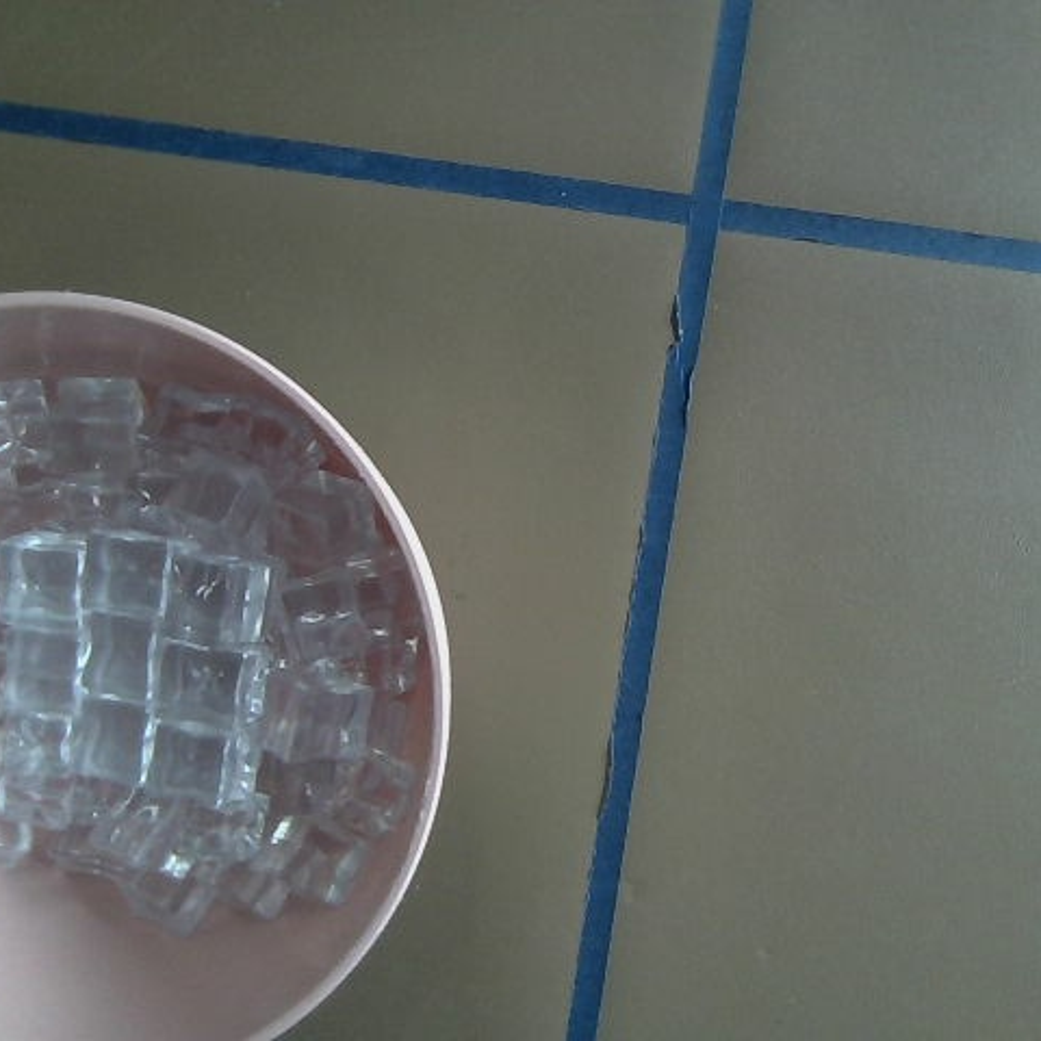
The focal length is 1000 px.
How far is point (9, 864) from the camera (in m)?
0.304
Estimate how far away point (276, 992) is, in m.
0.269
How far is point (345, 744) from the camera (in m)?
0.294
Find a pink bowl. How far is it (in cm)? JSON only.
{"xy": [46, 955], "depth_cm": 29.6}
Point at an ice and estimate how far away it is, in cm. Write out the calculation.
Location: (40, 562)
Endpoints: (43, 532), (43, 625)
Size in pixels = 625 − 532 = 93 px
Physical size ≈ 2.7 cm
Depth = focal length × physical size ÷ size in pixels = 1000 × 2.7 ÷ 93 = 29.0 cm
